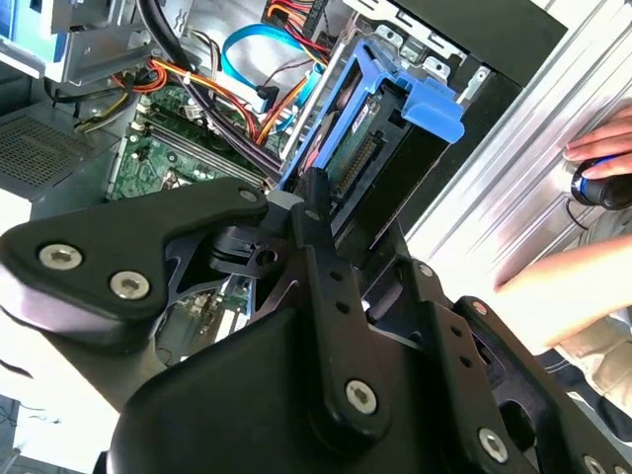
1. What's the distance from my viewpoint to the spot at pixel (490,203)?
45.9 centimetres
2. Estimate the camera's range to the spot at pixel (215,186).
10.7 centimetres
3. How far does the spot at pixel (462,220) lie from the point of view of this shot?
47.2 centimetres
